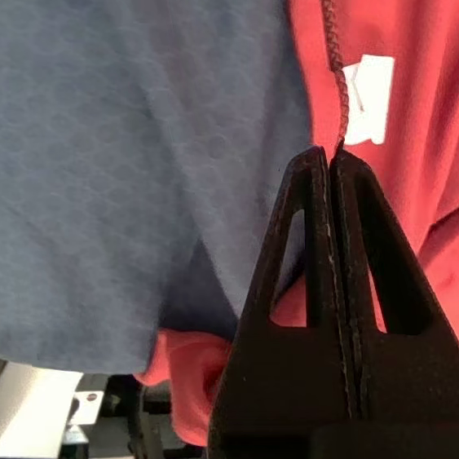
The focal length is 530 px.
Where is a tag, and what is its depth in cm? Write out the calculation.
Position in the image: (368, 74)
Edges: (368, 55), (368, 139)
Apparent size = 139 − 55 = 84 px
Real size ≈ 2.6 cm
Depth = focal length × real size ÷ apparent size = 530 × 2.6 ÷ 84 = 16.4 cm
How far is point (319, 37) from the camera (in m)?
0.14
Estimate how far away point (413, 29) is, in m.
0.15
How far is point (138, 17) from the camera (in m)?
0.13
